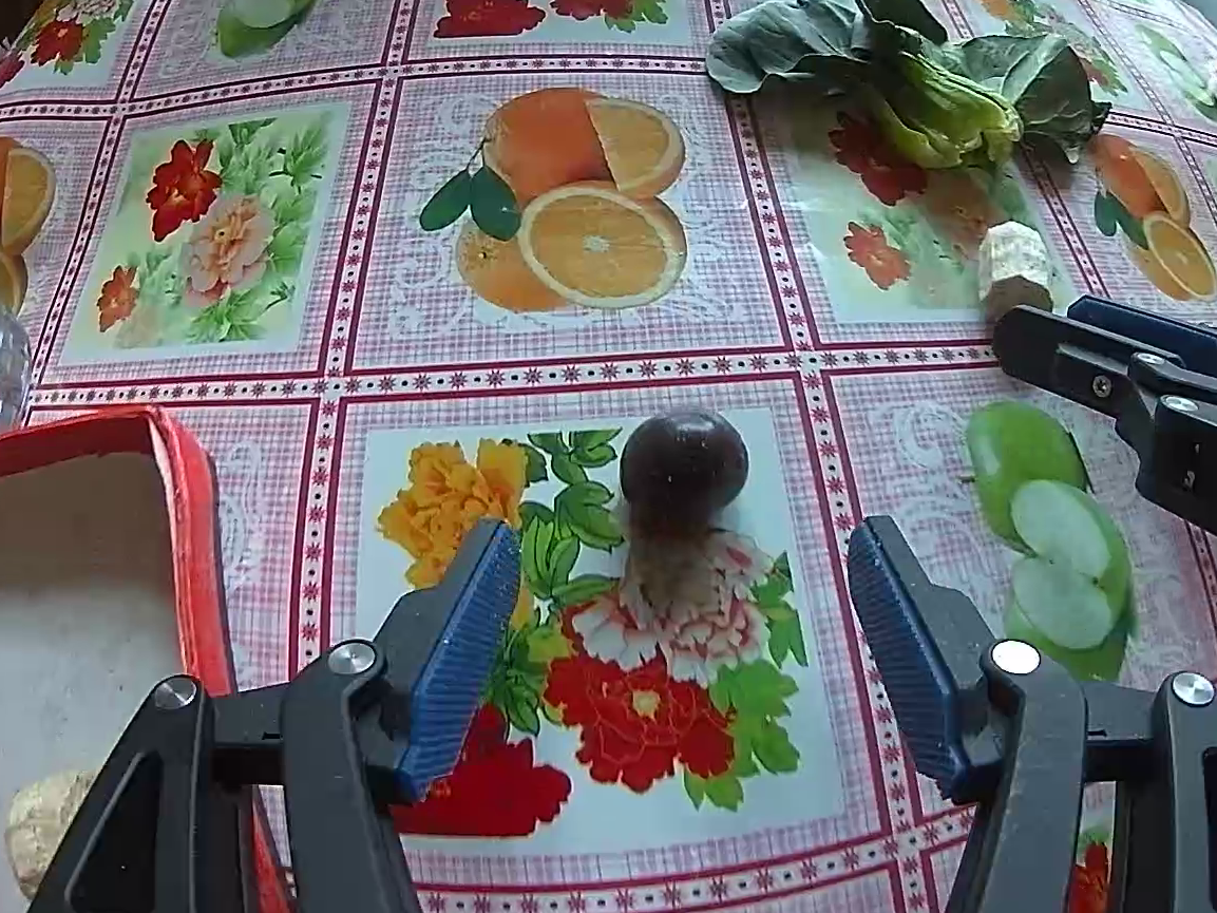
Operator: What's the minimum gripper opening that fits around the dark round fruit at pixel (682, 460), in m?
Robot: ~0.026 meters.
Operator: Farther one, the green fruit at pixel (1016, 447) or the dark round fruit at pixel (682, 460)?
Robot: The green fruit.
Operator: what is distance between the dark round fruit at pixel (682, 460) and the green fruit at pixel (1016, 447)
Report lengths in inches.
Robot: ~4.0 inches.
